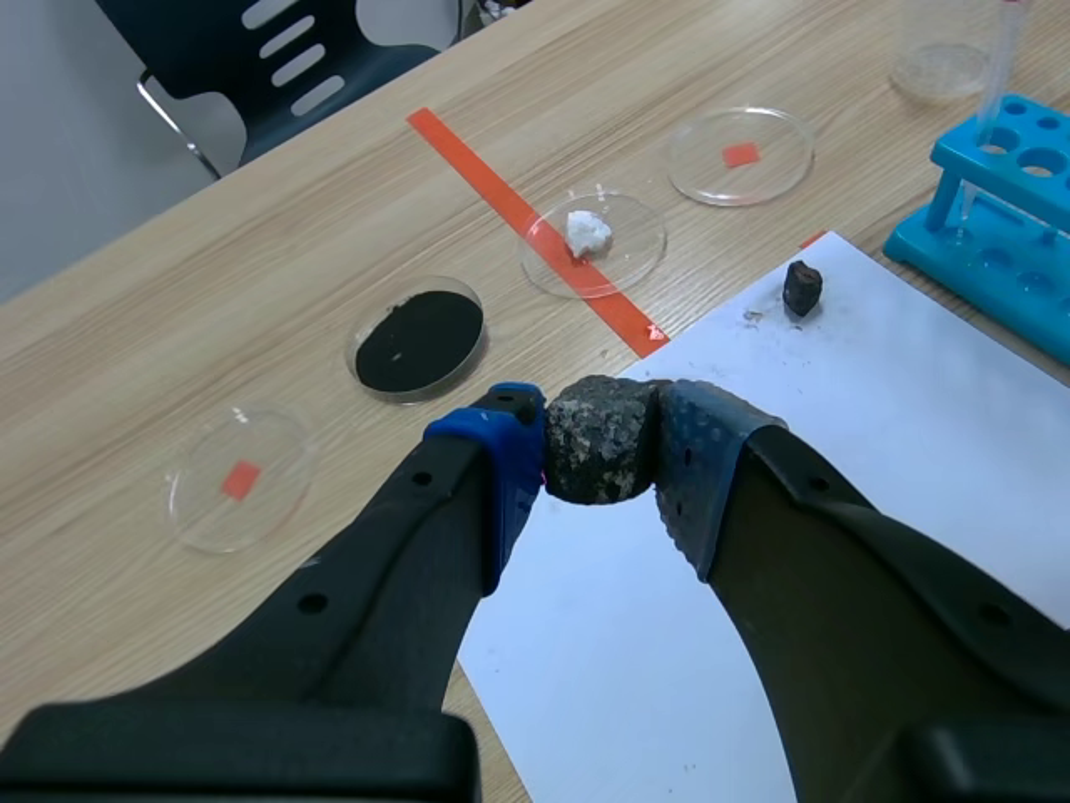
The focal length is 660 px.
Along the viewing direction, how far away is the white paper sheet @ x=870, y=420?
(A) 9 cm
(B) 5 cm
(C) 31 cm
(D) 17 cm
Answer: C
Along the viewing direction, how far away is the mineral @ x=594, y=432?
(A) 13 cm
(B) 10 cm
(C) 7 cm
Answer: A
the mineral @ x=594, y=432 broader than 1 cm
(A) Yes
(B) No
Answer: A
